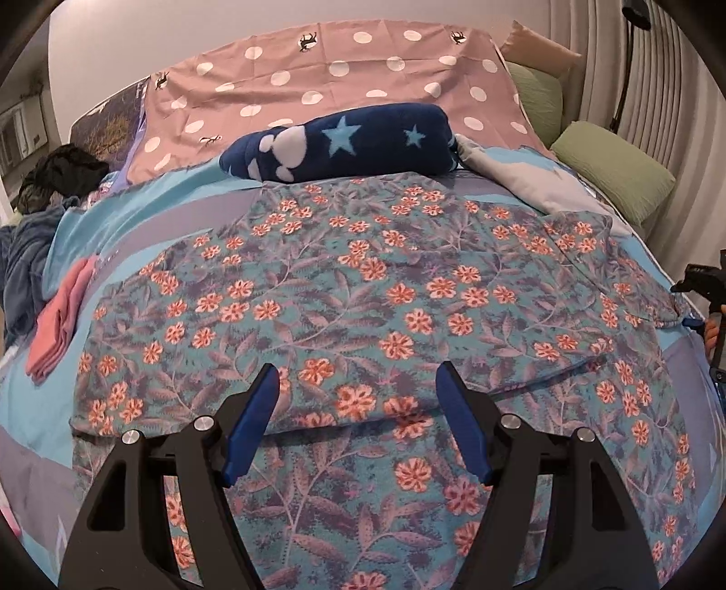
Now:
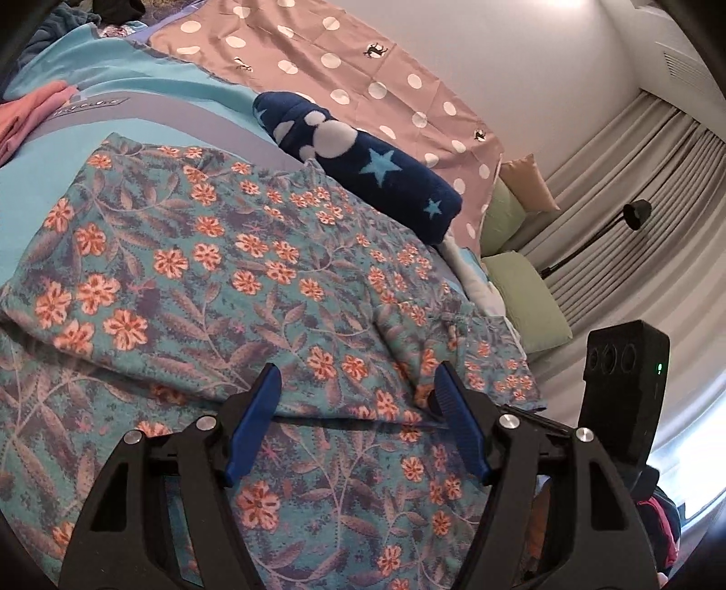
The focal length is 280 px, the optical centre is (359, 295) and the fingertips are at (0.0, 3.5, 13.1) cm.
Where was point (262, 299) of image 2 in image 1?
[216, 344]
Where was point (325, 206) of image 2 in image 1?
[291, 216]
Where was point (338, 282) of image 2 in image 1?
[300, 286]
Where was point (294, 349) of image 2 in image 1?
[244, 377]
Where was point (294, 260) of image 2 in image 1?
[249, 292]
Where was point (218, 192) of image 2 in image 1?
[178, 277]
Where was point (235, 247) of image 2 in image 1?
[195, 312]
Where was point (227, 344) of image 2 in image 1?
[189, 394]
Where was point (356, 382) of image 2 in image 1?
[314, 388]
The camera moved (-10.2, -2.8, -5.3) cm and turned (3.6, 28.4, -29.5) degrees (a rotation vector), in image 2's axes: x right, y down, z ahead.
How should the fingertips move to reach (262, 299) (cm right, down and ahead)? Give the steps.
Match in image 1: (216, 344)
Lens distortion: too large to triangulate
Depth by eye: about 14.7 cm
Right of the camera: about -5.3 cm
Down from the camera: about 0.2 cm
From the fingertips = (right, down, depth) - fingertips = (-5.3, 0.2, 14.7) - (0.0, 3.5, 13.1) = (-5.3, -3.3, 1.6) cm
Between the fingers? no
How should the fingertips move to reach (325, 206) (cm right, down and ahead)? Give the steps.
Match in image 1: (291, 216)
Lens distortion: small
Without the rotation = (291, 216) rotated by (-3.6, -28.4, 29.5) degrees = (181, 149)
Parallax in x = 181 - 325 = -144 px
Pixels from centre = 181 - 359 = -178 px
Depth = (focal length * move right - pixels from centre * move ahead) / parallax = (280 * (-10.2) - (-178) * (-5.3)) / (-144) = (-2856 - 943.4) / (-144) = -3799.4 / (-144) = 26.4 cm
Right of the camera: about -3.4 cm
Down from the camera: about -8.8 cm
From the fingertips = (right, down, depth) - fingertips = (-3.4, -8.8, 26.4) - (0.0, 3.5, 13.1) = (-3.4, -12.3, 13.3) cm
Between the fingers? no
